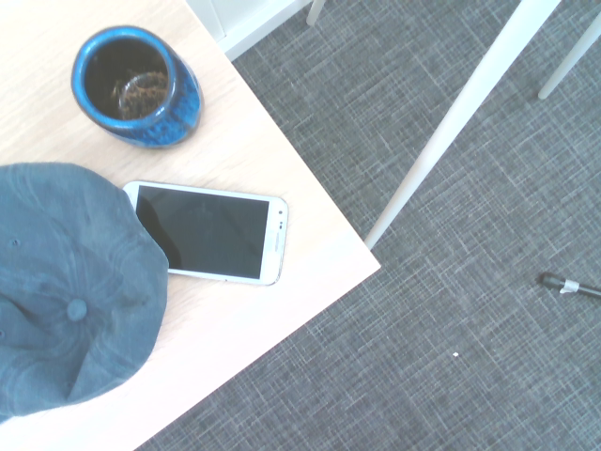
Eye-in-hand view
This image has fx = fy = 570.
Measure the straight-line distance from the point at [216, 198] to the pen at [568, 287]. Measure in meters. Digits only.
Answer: 0.902
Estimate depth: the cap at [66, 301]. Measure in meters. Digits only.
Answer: 0.429
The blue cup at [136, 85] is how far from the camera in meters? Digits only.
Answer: 0.404
